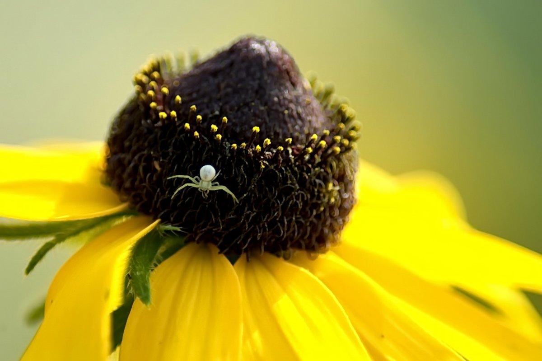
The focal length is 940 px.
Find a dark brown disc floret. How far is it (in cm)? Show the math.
Pixel: (240, 143)
Edge pixels: (114, 119), (352, 180)
Size in the image = √((352 - 114)² + (180 - 119)²) = 246 px
True size ≈ 1.7 cm
Depth = focal length · true size / size in the image = 940 · 1.7 / 246 = 6.5 cm
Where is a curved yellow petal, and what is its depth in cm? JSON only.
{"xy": [86, 297], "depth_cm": 5.5}
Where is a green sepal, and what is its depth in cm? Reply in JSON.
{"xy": [74, 234], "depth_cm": 6.3}
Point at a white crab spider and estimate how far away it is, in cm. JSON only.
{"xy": [204, 182], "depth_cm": 6.1}
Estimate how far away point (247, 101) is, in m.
0.064
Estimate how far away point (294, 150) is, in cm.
6.4
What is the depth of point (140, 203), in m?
0.064
